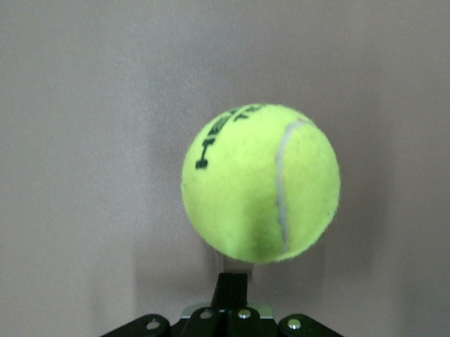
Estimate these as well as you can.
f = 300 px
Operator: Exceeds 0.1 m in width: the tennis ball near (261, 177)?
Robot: no
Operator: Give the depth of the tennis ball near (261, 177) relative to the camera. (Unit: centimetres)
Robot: About 10.1 cm from the camera.
